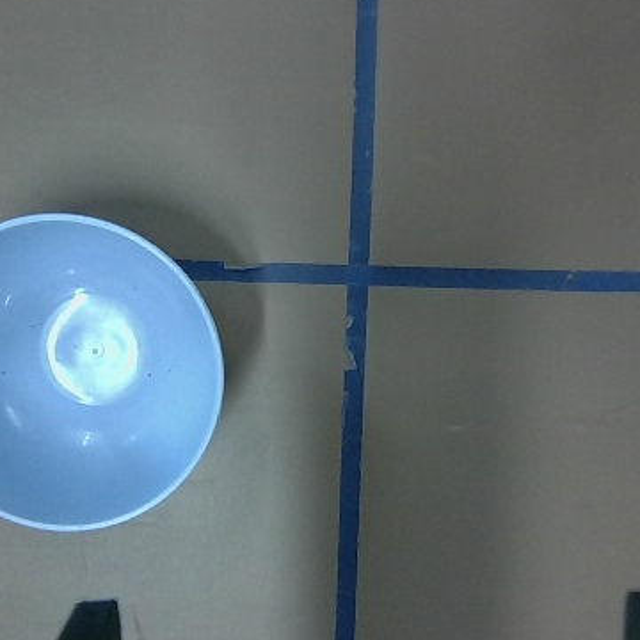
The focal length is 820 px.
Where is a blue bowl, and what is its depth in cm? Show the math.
Position in the image: (63, 360)
Endpoints: (63, 216), (63, 530)
Size in pixels = 530 - 216 = 314 px
Real size: about 13.8 cm
Depth = focal length * real size / size in pixels = 820 * 13.8 / 314 = 36.0 cm
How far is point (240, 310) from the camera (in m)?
0.40
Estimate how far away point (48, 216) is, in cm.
35.0
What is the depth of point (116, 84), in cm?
38.0
